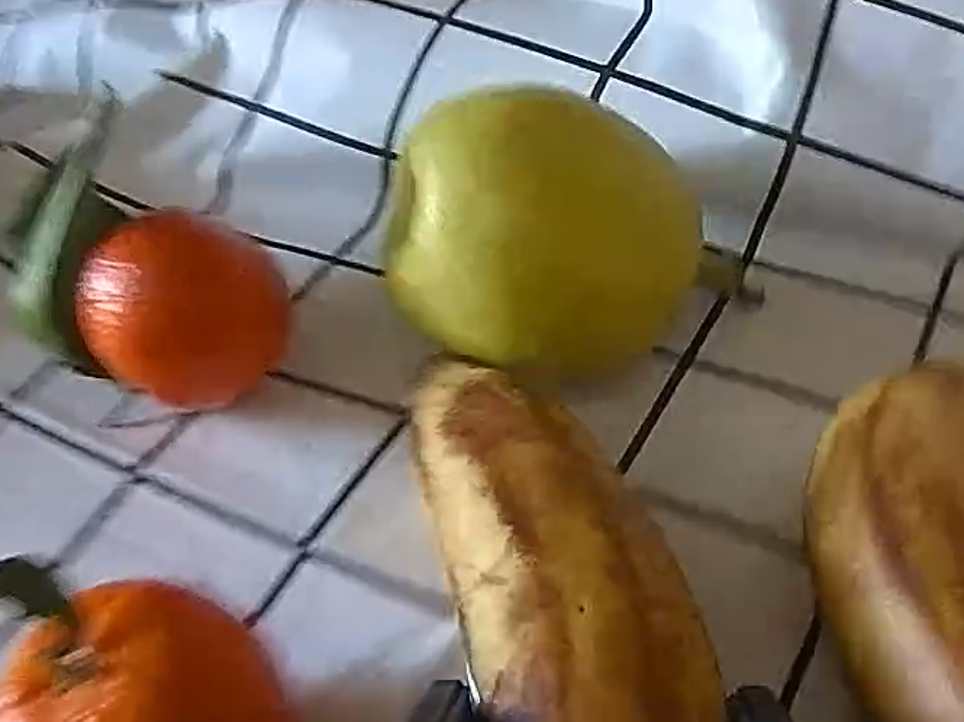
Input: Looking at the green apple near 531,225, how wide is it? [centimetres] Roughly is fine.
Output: 6 centimetres.
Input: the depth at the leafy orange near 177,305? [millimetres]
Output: 204 millimetres.
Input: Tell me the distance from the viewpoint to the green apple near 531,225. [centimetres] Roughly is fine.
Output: 20 centimetres.
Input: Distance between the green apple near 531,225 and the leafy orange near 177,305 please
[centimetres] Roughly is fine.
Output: 7 centimetres.
